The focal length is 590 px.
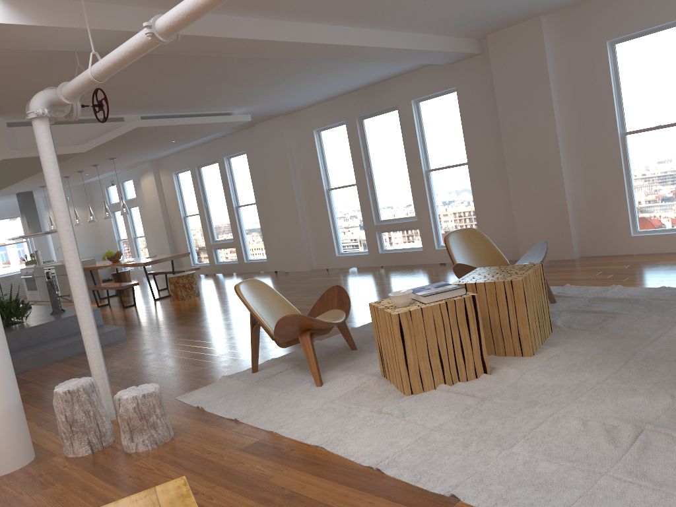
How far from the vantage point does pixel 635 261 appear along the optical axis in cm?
615

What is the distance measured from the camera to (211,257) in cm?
1263

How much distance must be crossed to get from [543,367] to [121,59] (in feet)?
10.0

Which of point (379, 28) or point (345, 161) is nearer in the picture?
point (379, 28)

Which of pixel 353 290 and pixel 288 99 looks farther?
pixel 288 99

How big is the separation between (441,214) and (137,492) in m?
6.19

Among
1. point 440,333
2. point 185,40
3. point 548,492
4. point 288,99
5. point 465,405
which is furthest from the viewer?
point 288,99

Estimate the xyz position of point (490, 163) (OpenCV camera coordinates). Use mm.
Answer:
(1956, -1159, 7527)

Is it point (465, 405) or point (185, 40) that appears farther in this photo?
point (185, 40)

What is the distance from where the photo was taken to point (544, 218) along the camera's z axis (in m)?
7.03

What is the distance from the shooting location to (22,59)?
4.50 metres

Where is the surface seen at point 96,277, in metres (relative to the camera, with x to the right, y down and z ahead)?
(-4.94, 0.49, 11.95)

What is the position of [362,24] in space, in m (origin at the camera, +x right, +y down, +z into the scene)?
(0.23, -2.19, 5.60)

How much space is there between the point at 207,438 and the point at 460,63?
5.89m

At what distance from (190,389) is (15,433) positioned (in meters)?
1.26

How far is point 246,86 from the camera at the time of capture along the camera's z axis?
704 centimetres

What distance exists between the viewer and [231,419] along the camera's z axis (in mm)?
3678

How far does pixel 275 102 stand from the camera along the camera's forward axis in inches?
336

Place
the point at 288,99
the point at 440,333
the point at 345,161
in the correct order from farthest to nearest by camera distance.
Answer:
the point at 345,161, the point at 288,99, the point at 440,333

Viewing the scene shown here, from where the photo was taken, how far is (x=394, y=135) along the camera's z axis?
861 cm

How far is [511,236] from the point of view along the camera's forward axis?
7.53 m

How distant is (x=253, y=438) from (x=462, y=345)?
135 centimetres

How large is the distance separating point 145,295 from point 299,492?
9.17 m
